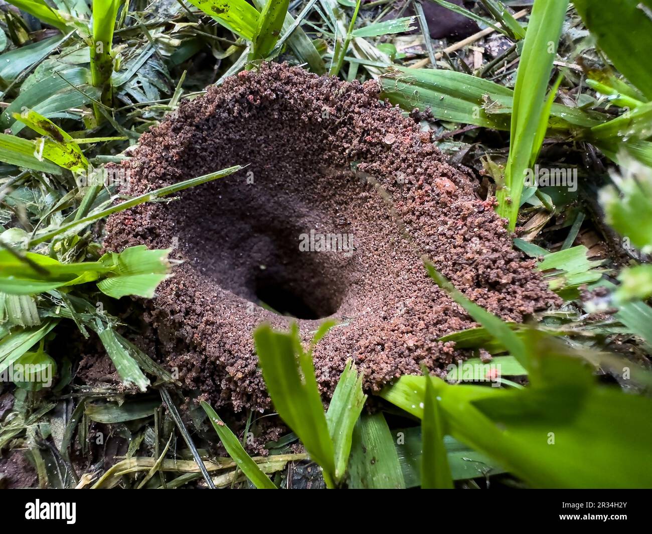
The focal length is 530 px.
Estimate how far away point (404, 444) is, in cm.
10.4
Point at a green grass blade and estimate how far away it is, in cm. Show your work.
Position in the image: (135, 202)
Edge pixels: (29, 243), (238, 165)
Span in the image = √((238 − 29)² + (243 − 165)²) = 223 px
Real span ≈ 4.4 cm
Distance = focal length × real span ÷ span in the image = 530 × 4.4 ÷ 223 = 10.5 cm
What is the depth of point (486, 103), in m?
0.129
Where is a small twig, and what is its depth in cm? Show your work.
Position in the image: (186, 436)
Edge pixels: (162, 388), (212, 488)
Span in the image = √((212 − 162)² + (488 − 388)²) = 112 px
Real span ≈ 2.3 cm
Distance = focal length × real span ÷ span in the image = 530 × 2.3 ÷ 112 = 10.9 cm
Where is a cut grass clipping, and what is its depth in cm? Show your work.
Position in the image: (307, 399)
Edge pixels: (264, 325), (345, 473)
Span in the image = √((345 − 264)² + (473 − 325)²) = 169 px
Real span ≈ 2.7 cm
Distance = focal length × real span ÷ span in the image = 530 × 2.7 ÷ 169 = 8.5 cm
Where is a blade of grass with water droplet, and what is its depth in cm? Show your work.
Position in the image: (238, 451)
Edge pixels: (201, 401), (267, 489)
Span in the image = √((267 − 201)² + (489 − 401)²) = 110 px
Real span ≈ 2.1 cm
Distance = focal length × real span ÷ span in the image = 530 × 2.1 ÷ 110 = 10.1 cm
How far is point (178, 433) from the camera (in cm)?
11.2
